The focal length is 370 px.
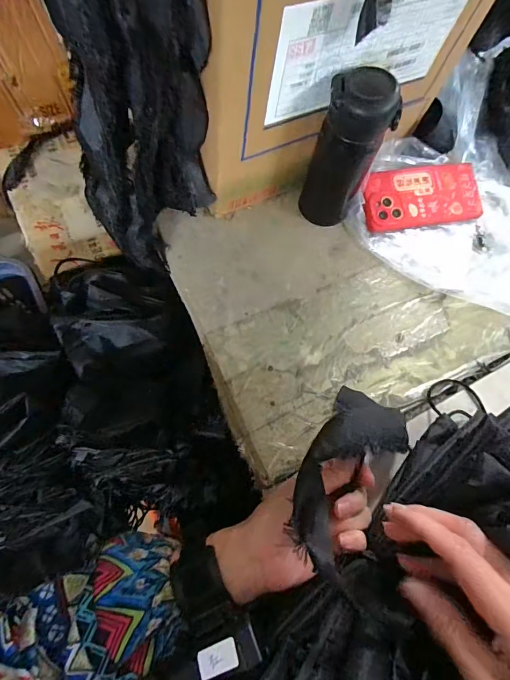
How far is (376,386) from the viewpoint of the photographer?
0.411 metres

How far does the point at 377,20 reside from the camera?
0.296 metres

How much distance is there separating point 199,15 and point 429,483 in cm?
39.6

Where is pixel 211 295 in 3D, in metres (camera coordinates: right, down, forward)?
(-0.049, -0.051, 0.425)

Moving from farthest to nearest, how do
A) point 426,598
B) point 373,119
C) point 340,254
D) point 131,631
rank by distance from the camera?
1. point 340,254
2. point 373,119
3. point 131,631
4. point 426,598

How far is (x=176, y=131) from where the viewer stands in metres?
0.331

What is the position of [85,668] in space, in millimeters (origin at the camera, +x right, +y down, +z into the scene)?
(-110, 214, 242)

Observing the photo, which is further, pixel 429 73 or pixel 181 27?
pixel 429 73

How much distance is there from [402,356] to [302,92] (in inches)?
11.42

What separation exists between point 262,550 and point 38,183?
30.94 inches

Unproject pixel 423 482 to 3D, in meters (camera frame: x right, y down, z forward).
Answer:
(0.142, 0.120, 0.314)

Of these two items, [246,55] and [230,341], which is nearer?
[246,55]

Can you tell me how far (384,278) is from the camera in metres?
0.458

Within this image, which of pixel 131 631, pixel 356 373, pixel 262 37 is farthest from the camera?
pixel 356 373

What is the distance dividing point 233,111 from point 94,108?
0.380 ft

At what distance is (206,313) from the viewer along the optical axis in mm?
415

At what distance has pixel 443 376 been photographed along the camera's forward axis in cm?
42.1

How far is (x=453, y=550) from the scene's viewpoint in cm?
21.5

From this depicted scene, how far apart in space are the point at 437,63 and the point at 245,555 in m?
0.527

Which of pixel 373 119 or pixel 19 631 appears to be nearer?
pixel 19 631

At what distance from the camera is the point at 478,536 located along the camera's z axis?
22.1 centimetres

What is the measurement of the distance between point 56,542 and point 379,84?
75.1 centimetres

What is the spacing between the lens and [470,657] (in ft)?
0.656
